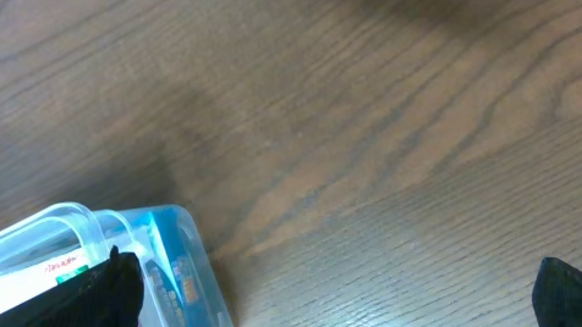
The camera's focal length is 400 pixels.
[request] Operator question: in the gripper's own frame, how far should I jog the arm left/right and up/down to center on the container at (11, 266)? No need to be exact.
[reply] Left: 19 centimetres, down: 9 centimetres.
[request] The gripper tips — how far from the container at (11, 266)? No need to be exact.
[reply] 23 centimetres.
